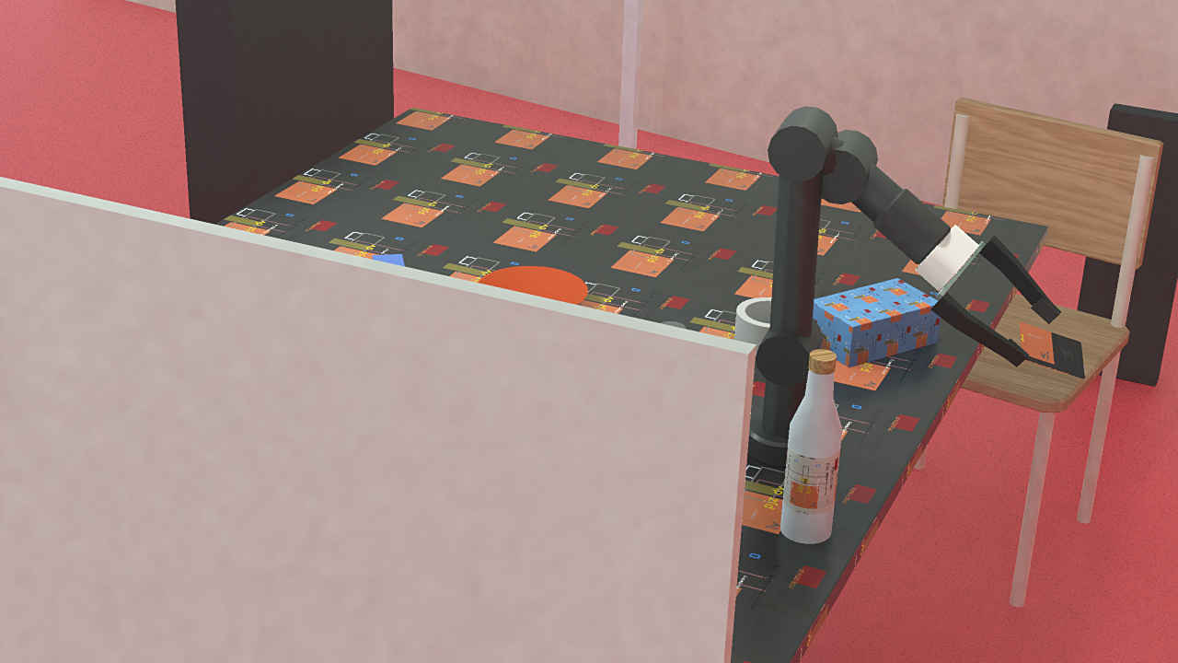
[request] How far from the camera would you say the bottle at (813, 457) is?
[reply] 210 cm
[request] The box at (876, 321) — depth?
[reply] 255 cm
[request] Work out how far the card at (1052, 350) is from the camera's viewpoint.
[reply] 217 cm
